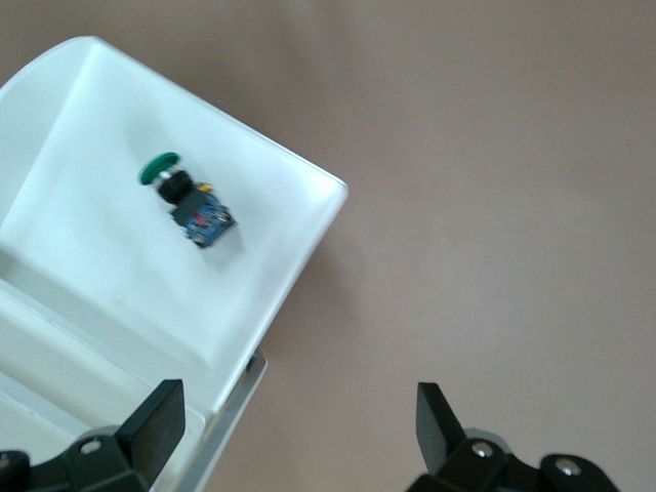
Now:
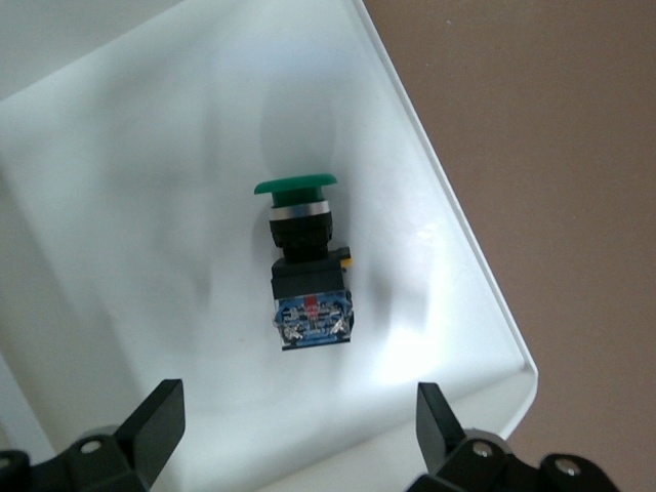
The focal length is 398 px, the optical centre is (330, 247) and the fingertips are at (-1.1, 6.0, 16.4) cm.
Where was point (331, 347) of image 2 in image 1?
[229, 233]
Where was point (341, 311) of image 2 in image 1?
[215, 210]
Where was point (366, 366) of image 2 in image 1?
[261, 230]
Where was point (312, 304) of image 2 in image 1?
[199, 217]
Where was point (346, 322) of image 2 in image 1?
[221, 214]
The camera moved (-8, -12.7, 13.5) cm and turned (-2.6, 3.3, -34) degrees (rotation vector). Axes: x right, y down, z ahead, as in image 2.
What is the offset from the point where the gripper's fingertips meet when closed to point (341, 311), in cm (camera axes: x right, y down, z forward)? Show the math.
Match in image 1: (215, 210)
Lens distortion: small
Without the rotation = (215, 210) rotated by (2.6, -3.3, 34) degrees = (237, 126)
Disparity in y = 126 - 311 = -185 px
Pixels from centre = 126 - 247 = -121 px
Depth = (focal length · move down - pixels from centre · move ahead) / disparity = (398 · (-12.7) - (-121) · 13.5) / (-185) = (-5054.6 - (-1633.5)) / (-185) = -3421.1 / (-185) = 18.5 cm
Right of the camera = (x - centre x) · depth / focal length = (341 - 330) · 18.5 / 398 = 0.5 cm
Down from the camera = (y - centre y) · depth / focal length = (311 - 247) · 18.5 / 398 = 3.0 cm
From the fingertips = (right, down, depth) - fingertips = (0.5, 3.0, 18.5) - (-1.1, 6.0, 16.4) = (1.6, -3.0, 2.1) cm
If I closed now, would that point be between the fingertips? no
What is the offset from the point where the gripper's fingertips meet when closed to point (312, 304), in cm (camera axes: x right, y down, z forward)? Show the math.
Match in image 1: (199, 217)
Lens distortion: small
Without the rotation = (199, 217) rotated by (2.6, -3.3, 34) degrees = (219, 122)
Disparity in y = 122 - 304 = -182 px
Pixels from centre = 122 - 247 = -125 px
Depth = (focal length · move down - pixels from centre · move ahead) / disparity = (398 · (-12.7) - (-125) · 13.5) / (-182) = (-5054.6 - (-1687.5)) / (-182) = -3367.1 / (-182) = 18.5 cm
Right of the camera = (x - centre x) · depth / focal length = (312 - 330) · 18.5 / 398 = -0.8 cm
Down from the camera = (y - centre y) · depth / focal length = (304 - 247) · 18.5 / 398 = 2.6 cm
From the fingertips = (right, down, depth) - fingertips = (-0.8, 2.6, 18.5) - (-1.1, 6.0, 16.4) = (0.3, -3.4, 2.1) cm
If I closed now, would that point be between the fingertips? no
